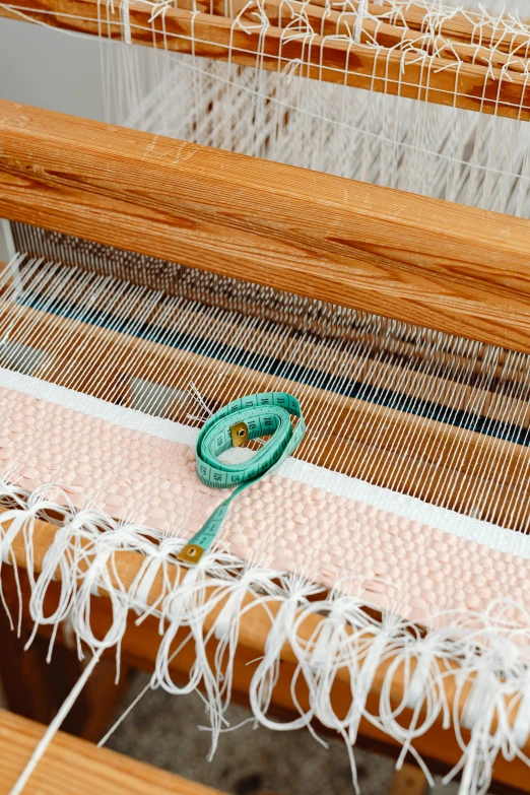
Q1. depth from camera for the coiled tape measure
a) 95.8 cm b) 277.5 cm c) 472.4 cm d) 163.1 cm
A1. a)

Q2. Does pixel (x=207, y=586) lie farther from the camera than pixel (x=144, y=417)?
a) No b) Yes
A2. a)

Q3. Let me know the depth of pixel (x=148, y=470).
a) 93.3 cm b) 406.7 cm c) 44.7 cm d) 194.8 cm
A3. a)

